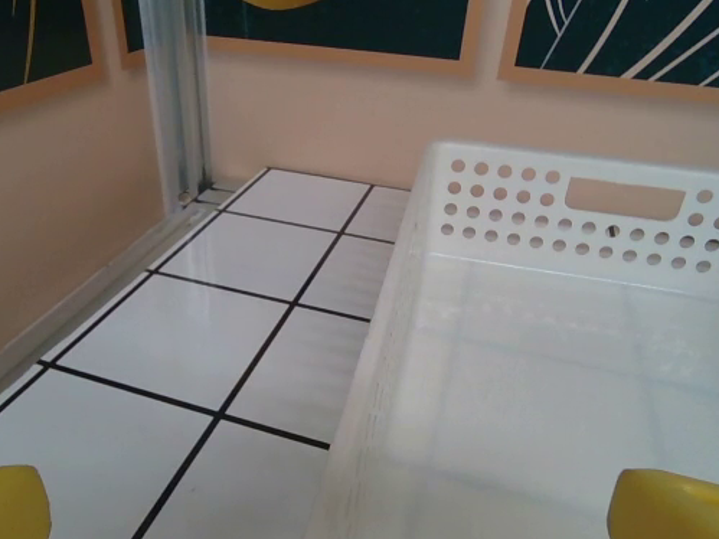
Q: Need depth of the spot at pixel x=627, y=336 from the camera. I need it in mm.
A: roughly 342 mm
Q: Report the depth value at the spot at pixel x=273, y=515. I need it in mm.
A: roughly 224 mm
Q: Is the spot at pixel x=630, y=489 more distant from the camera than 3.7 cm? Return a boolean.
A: true
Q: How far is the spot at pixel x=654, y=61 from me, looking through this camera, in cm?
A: roughly 42.1 cm
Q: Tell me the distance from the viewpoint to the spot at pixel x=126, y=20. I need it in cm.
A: roughly 43.6 cm
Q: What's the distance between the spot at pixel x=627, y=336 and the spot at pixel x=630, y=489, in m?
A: roughly 0.275 m
